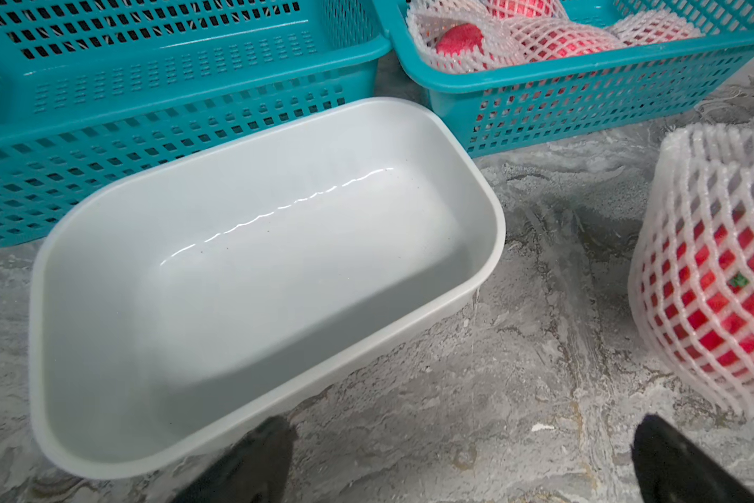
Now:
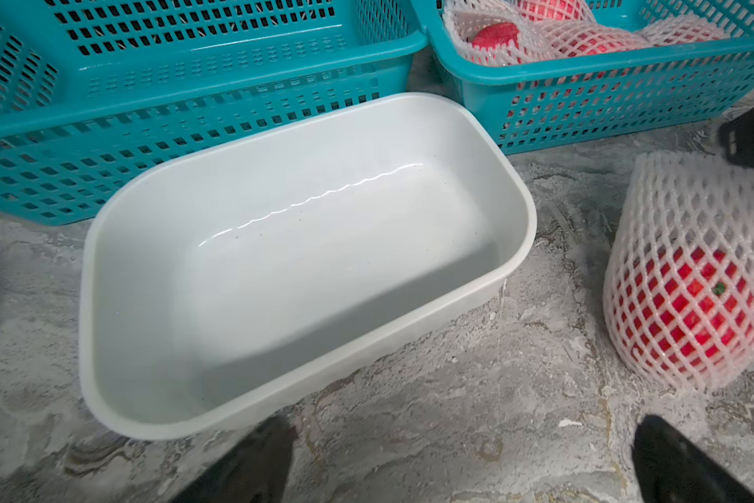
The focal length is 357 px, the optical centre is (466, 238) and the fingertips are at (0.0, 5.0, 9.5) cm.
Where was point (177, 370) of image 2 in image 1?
[142, 395]
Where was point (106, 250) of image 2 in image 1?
[59, 271]
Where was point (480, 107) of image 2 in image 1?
[448, 113]
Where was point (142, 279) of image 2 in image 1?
[100, 301]
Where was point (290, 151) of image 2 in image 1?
[255, 162]
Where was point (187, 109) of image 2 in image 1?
[140, 123]
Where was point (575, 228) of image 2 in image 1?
[548, 229]
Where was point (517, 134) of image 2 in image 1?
[489, 136]
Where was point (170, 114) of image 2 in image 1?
[121, 130]
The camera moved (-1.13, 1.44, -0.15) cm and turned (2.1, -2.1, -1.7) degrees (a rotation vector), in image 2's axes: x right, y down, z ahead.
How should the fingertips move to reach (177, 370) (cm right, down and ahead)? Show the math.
In image 1: (142, 395)
Lens distortion: small
Without the rotation = (142, 395) rotated by (-2.1, 2.1, 1.7) degrees = (156, 396)
Parallax in y = 396 - 370 = 26 px
Pixels from centre = 396 - 238 = 158 px
Depth = (focal length * move down - pixels from centre * move ahead) / parallax = (357 * 1.44 - 158 * (-0.15)) / 26 = (514.08 - (-23.7)) / 26 = 537.78 / 26 = 20.7 cm
Right of the camera ~ -16.8 cm
Down from the camera ~ 7.2 cm
Offset = (right, down, depth) - fingertips = (-16.8, 7.2, 20.7) - (0.0, 5.0, 9.5) = (-16.8, 2.2, 11.2) cm
Is that point where the fingertips would close? no
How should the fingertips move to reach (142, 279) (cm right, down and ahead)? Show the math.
In image 1: (100, 301)
Lens distortion: small
Without the rotation = (100, 301) rotated by (-2.1, 2.1, 1.7) degrees = (122, 302)
Parallax in y = 302 - 279 = 23 px
Pixels from centre = 302 - 238 = 64 px
Depth = (focal length * move down - pixels from centre * move ahead) / parallax = (357 * 1.44 - 64 * (-0.15)) / 23 = (514.08 - (-9.6)) / 23 = 523.68 / 23 = 22.8 cm
Right of the camera = (x - centre x) * depth / focal length = (142 - 466) * 22.8 / 357 = -20.7 cm
Down from the camera = (y - centre y) * depth / focal length = (279 - 238) * 22.8 / 357 = 2.6 cm
Offset = (right, down, depth) - fingertips = (-20.7, 2.6, 22.8) - (0.0, 5.0, 9.5) = (-20.7, -2.4, 13.3) cm
Is that point where the fingertips would close? no
